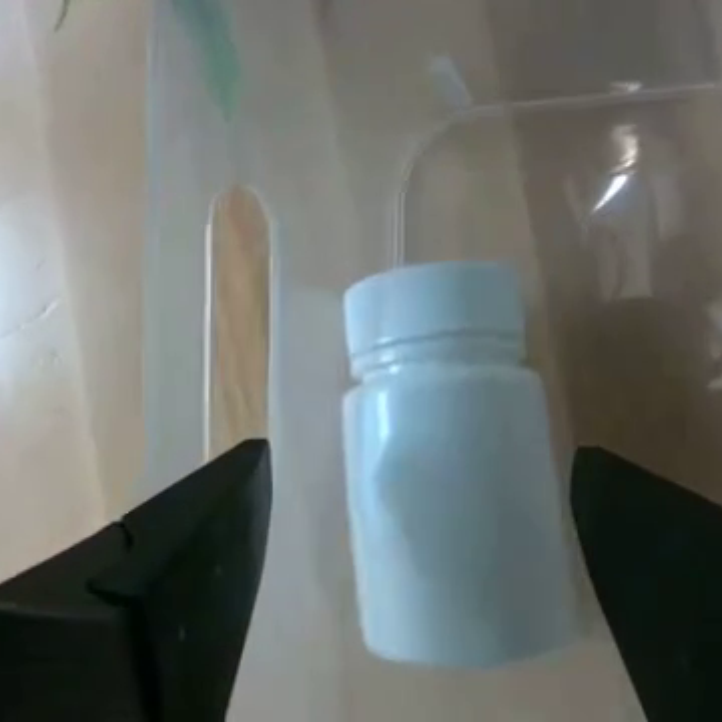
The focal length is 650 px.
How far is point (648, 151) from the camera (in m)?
0.14
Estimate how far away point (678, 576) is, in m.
0.08
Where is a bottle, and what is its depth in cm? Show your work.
Location: (464, 548)
Opposite edges: (432, 266), (478, 666)
Size in the image = sqrt((478 - 432)**2 + (666 - 266)**2) = 403 px
Physical size ~ 7.2 cm
Distance = focal length * physical size / size in the image = 650 * 7.2 / 403 = 11.6 cm
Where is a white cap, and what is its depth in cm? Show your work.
Location: (416, 301)
Opposite edges: (346, 314), (518, 297)
Size in the image = sqrt((518 - 346)**2 + (314 - 297)**2) = 173 px
Physical size ~ 3.3 cm
Distance = focal length * physical size / size in the image = 650 * 3.3 / 173 = 12.4 cm
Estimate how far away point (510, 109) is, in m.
0.15
